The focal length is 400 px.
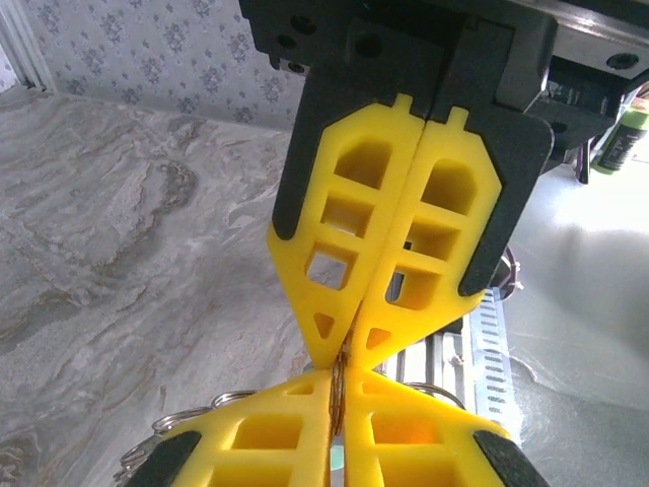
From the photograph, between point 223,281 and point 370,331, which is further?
point 223,281

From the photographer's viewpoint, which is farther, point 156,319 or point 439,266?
point 156,319

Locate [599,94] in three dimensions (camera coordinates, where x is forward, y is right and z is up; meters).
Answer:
(0.104, 0.071, 0.039)

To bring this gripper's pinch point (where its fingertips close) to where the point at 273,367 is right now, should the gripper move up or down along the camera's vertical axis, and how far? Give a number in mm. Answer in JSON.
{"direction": "down", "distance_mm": 85}

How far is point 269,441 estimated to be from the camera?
0.239 feet

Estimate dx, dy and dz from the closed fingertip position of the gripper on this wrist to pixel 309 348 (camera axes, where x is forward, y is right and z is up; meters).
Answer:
(0.002, -0.006, 0.010)

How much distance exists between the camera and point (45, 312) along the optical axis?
0.405 m

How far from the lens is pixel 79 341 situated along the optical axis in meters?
0.387

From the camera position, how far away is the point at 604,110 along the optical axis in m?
0.103

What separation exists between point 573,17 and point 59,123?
2.484 feet

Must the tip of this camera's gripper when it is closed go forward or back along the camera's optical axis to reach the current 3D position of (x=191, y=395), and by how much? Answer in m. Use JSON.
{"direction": "forward", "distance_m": 0.268}

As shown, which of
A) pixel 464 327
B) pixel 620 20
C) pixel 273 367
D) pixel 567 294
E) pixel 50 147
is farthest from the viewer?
pixel 50 147

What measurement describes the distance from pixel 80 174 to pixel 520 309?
60.9 cm

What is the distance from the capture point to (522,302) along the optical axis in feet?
1.532

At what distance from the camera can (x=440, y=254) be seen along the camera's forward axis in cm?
9.4

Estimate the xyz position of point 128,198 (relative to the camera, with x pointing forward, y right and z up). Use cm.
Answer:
(53.2, -27.1, 6.2)

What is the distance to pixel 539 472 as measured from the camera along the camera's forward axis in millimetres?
342

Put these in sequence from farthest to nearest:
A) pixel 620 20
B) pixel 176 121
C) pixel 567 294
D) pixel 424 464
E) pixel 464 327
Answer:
pixel 176 121 → pixel 567 294 → pixel 464 327 → pixel 620 20 → pixel 424 464

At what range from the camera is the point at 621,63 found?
9.3 cm

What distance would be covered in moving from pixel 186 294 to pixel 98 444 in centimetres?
15.9

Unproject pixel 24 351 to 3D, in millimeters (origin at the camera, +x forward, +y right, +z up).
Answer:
(375, -291, -102)

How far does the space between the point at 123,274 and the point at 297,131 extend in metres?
0.430

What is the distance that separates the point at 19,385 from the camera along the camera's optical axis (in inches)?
13.93

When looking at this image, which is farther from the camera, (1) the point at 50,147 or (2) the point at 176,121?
(2) the point at 176,121

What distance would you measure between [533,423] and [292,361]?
0.235 meters

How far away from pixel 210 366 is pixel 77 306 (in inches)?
6.35

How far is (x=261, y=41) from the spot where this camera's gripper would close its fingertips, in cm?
9.4
